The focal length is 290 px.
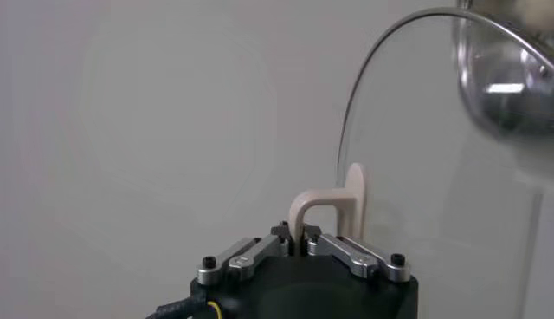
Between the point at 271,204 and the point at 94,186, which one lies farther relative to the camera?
the point at 94,186

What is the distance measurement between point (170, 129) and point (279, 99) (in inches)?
9.55

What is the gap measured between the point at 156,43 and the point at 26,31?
0.34m

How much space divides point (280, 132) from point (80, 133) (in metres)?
0.47

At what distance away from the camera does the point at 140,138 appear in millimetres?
621

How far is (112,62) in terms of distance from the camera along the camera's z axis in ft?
2.02

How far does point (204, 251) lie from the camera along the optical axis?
62.1 centimetres

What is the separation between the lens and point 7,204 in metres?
0.73

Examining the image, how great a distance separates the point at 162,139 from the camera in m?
0.61

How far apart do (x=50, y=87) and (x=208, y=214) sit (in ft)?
1.57

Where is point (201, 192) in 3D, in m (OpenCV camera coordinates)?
(-0.167, 0.063, 0.606)

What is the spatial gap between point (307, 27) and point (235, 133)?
242 mm

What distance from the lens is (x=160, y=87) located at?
59.6cm

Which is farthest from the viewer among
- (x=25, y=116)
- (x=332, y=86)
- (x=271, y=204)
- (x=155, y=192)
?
(x=25, y=116)

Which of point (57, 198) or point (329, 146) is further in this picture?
point (57, 198)

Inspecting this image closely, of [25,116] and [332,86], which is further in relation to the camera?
[25,116]

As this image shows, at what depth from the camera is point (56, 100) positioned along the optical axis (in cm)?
65.7

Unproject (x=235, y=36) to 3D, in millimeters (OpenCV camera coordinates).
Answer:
(-85, -242, 550)

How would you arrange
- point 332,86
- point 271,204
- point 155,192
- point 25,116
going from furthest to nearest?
1. point 25,116
2. point 155,192
3. point 271,204
4. point 332,86

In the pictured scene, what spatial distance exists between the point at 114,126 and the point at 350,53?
0.52 m

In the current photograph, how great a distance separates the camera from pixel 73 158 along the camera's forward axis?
0.66 metres

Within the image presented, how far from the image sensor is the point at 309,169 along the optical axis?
21.77 inches

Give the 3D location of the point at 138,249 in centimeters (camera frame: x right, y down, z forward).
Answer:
(-32.7, 20.1, 65.6)
